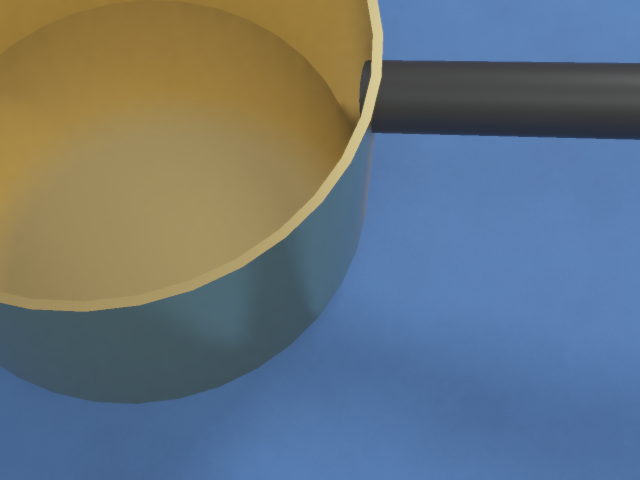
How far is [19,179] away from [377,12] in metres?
0.157

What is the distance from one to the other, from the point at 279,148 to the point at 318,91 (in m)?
0.028

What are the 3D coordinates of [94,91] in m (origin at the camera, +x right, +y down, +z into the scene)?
(-0.085, -0.056, 0.469)

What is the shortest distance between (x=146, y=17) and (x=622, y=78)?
0.206 meters

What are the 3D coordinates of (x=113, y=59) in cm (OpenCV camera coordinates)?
(-7.9, -6.9, 47.4)

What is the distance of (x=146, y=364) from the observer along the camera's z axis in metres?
0.384

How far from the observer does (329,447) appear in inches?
16.38

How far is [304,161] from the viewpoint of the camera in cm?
45.6

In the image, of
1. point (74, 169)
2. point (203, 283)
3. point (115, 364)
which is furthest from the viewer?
point (74, 169)

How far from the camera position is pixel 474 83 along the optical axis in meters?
0.357

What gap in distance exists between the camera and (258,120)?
1.518 feet

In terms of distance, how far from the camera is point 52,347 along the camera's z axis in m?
0.368

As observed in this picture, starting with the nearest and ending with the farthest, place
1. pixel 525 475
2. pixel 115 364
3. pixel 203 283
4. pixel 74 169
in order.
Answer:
pixel 203 283 < pixel 115 364 < pixel 525 475 < pixel 74 169

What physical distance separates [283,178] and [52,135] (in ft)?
0.288

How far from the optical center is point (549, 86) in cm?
35.2

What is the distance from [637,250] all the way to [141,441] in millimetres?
186

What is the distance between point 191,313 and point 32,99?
15.4 centimetres

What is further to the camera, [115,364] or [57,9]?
[57,9]

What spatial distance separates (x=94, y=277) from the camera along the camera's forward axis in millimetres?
438

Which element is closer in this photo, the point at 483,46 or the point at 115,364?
the point at 115,364

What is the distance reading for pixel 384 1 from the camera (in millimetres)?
489

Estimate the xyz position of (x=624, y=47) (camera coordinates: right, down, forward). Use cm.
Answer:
(11.7, -7.4, 47.9)

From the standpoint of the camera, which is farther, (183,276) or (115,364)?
(183,276)
